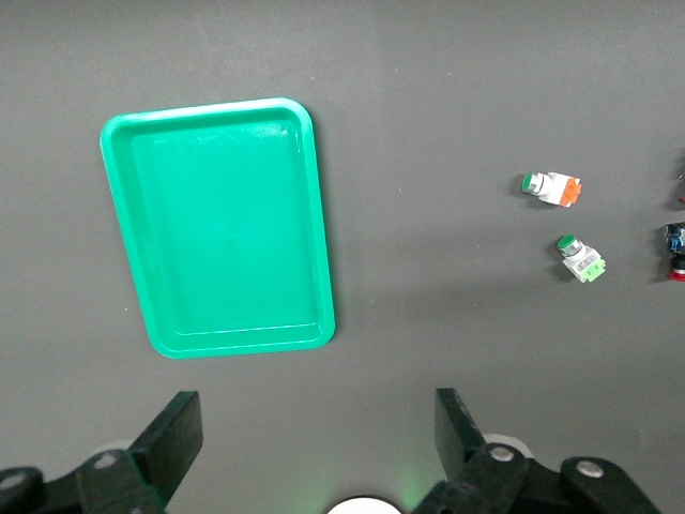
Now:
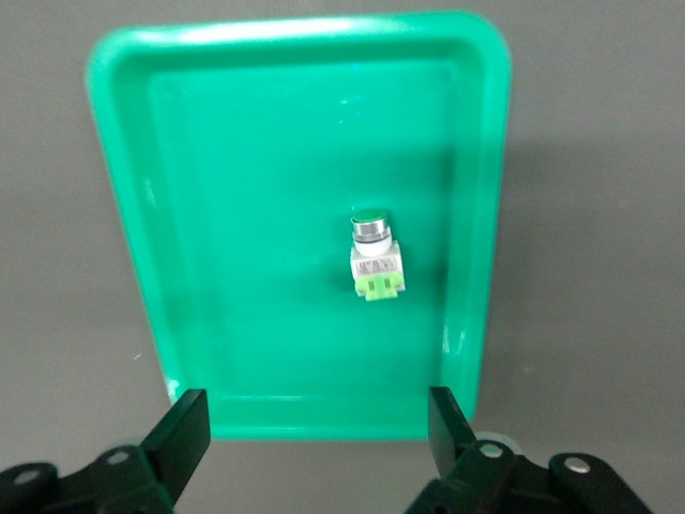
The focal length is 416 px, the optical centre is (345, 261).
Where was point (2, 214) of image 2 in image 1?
[47, 220]
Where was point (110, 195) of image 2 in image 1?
[111, 204]
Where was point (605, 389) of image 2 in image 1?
[424, 311]
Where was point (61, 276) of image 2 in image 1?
[80, 257]
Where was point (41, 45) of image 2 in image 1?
[76, 125]
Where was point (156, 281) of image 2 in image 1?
[137, 251]
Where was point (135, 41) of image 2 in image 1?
[124, 120]
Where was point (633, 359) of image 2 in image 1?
[435, 288]
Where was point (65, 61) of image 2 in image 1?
[88, 132]
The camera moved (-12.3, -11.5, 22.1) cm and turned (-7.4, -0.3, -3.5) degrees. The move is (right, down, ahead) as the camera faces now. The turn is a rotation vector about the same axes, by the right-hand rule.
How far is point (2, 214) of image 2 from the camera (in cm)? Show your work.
Same point in image 1: (47, 220)
Lens distortion: small
Corrected for the turn = (47, 220) rotated by (7.4, 0.3, 3.5) degrees = (48, 146)
Disparity in y = 146 - 214 = -68 px
Pixels from centre = 146 - 261 = -115 px
Depth = (focal length · move down - pixels from centre · move ahead) / disparity = (416 · (-11.5) - (-115) · 22.1) / (-68) = (-4784 - (-2541.5)) / (-68) = -2242.5 / (-68) = 33.0 cm
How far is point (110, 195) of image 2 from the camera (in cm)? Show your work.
Same point in image 1: (111, 204)
Lens distortion: small
Corrected for the turn = (111, 204) rotated by (7.4, 0.3, 3.5) degrees = (113, 134)
Disparity in y = 134 - 195 = -61 px
Pixels from centre = 134 - 261 = -127 px
Depth = (focal length · move down - pixels from centre · move ahead) / disparity = (416 · (-11.5) - (-127) · 22.1) / (-61) = (-4784 - (-2806.7)) / (-61) = -1977.3 / (-61) = 32.4 cm
